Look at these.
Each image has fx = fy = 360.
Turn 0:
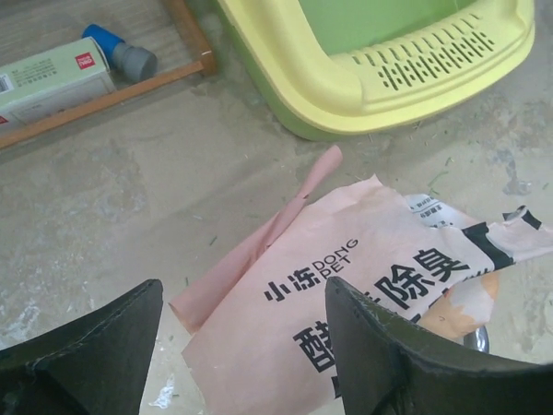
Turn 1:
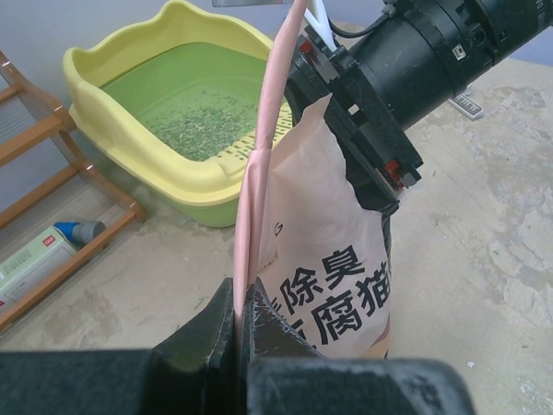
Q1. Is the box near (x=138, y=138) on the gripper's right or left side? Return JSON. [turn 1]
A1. {"estimate": "left"}

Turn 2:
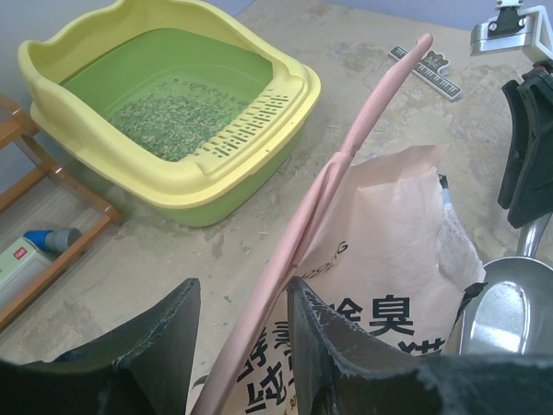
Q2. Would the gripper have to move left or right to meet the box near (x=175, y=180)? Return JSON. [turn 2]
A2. {"estimate": "left"}

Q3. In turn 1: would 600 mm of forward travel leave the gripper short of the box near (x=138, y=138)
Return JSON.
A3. {"estimate": false}

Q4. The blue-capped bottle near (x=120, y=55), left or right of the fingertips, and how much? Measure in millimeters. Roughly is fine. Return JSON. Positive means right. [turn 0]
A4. {"right_mm": -122}

